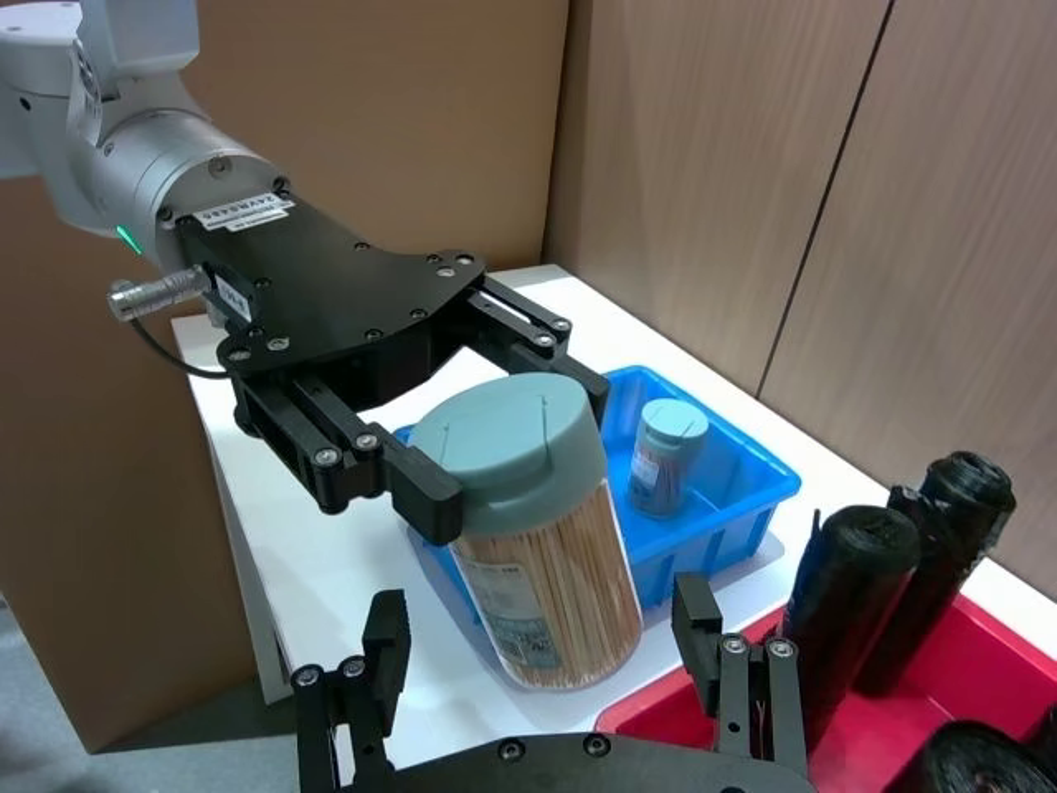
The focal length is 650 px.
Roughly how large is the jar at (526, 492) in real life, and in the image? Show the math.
Actual size ≈ 9.0 cm
Endpoints: (485, 383), (597, 680)
Apparent size = √((597 - 485)² + (680 - 383)²) = 317 px
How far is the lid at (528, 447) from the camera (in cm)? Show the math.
Actual size ≈ 3.7 cm
Endpoints: (454, 477), (594, 421)
Apparent size = √((594 - 454)² + (477 - 421)²) = 151 px
Depth = focal length · actual size / apparent size = 650 · 3.7 / 151 = 15.9 cm
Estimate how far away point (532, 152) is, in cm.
83.6
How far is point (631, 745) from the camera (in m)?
0.113
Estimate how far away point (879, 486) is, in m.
0.577
